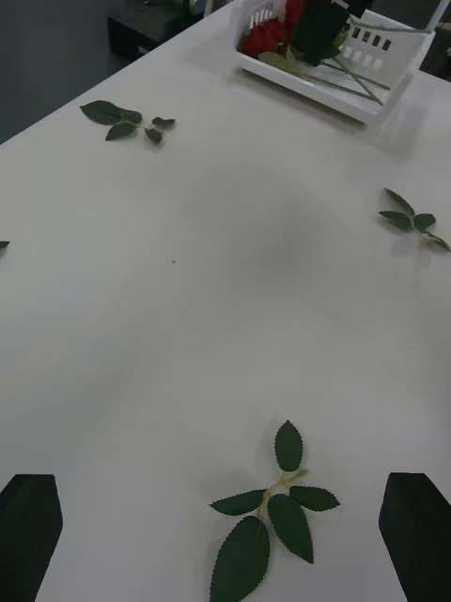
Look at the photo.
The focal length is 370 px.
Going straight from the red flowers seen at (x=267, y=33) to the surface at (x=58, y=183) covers 21.3 inches.
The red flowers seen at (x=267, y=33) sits 29.0 inches from the camera.
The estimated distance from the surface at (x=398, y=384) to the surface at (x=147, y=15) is 96.2 inches.
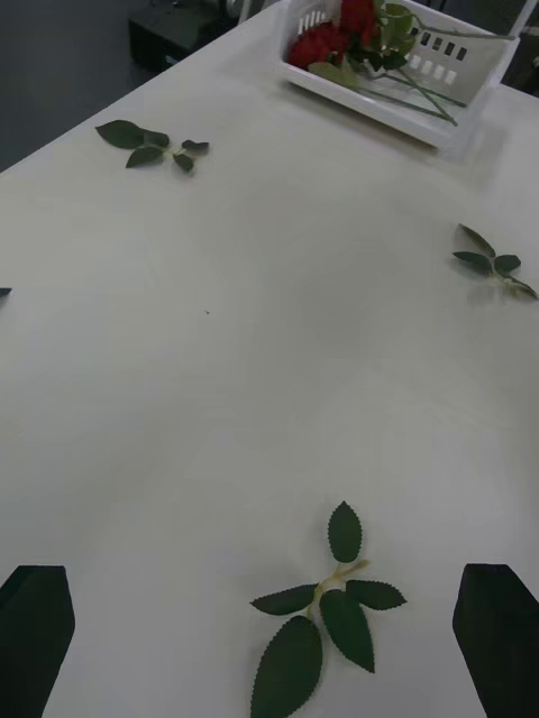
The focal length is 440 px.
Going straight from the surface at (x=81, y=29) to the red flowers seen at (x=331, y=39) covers 81.8 inches.
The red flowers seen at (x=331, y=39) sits 30.1 inches from the camera.
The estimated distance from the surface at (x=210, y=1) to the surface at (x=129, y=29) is 16.6 inches.
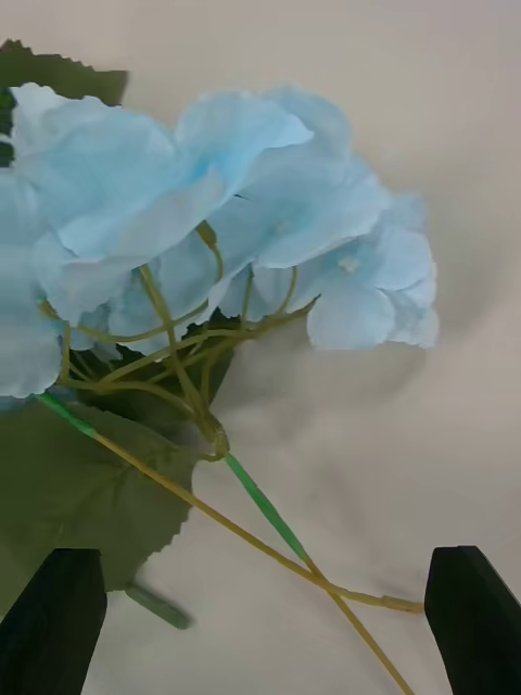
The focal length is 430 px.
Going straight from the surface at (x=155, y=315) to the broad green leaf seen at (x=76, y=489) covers 3.7 inches.
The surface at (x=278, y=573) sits 7.0 inches from the camera.
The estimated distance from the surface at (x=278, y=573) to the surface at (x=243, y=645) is 1.6 inches.
